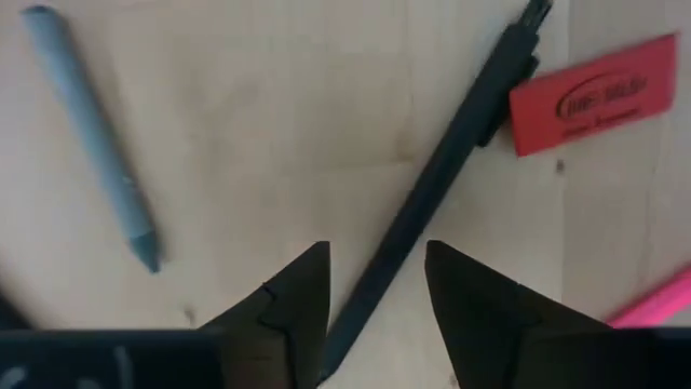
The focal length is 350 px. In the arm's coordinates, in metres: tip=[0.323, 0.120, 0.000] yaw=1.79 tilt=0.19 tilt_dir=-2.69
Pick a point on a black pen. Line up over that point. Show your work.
Black pen: pixel (436, 184)
Spot straight below the gripper: (379, 252)
Error right in the picture ~ 0.017 m
Error up in the picture ~ 0.023 m
Picture right, in the arm's axes = (cos(yaw), sin(yaw)) = (cos(1.79), sin(1.79)) = (-0.217, 0.976)
Picture up, in the arm's axes = (-sin(yaw), cos(yaw)) = (-0.976, -0.217)
Move = error right * picture right + error up * picture up = 0.017 * (-0.217, 0.976) + 0.023 * (-0.976, -0.217) = (-0.026, 0.012) m
Target = tip + move = (0.323, 0.120) + (-0.026, 0.012) = (0.297, 0.132) m
Distance to move = sqrt((-0.026)**2 + 0.012**2) = 0.029 m
Lined up already (within 0.02 m)? 0.029 >= 0.02, so no
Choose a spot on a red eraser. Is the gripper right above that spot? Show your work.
Red eraser: pixel (594, 96)
Spot straight below the gripper: (379, 252)
Error right in the picture ~ 0.062 m
Error up in the picture ~ 0.049 m
Picture right, in the arm's axes = (cos(yaw), sin(yaw)) = (cos(1.79), sin(1.79)) = (-0.217, 0.976)
Picture up, in the arm's axes = (-sin(yaw), cos(yaw)) = (-0.976, -0.217)
Move = error right * picture right + error up * picture up = 0.062 * (-0.217, 0.976) + 0.049 * (-0.976, -0.217) = (-0.061, 0.050) m
Target = tip + move = (0.323, 0.120) + (-0.061, 0.050) = (0.262, 0.170) m
Distance to move = sqrt((-0.061)**2 + 0.050**2) = 0.079 m
Lined up (within 0.02 m)? 0.079 >= 0.02, so no
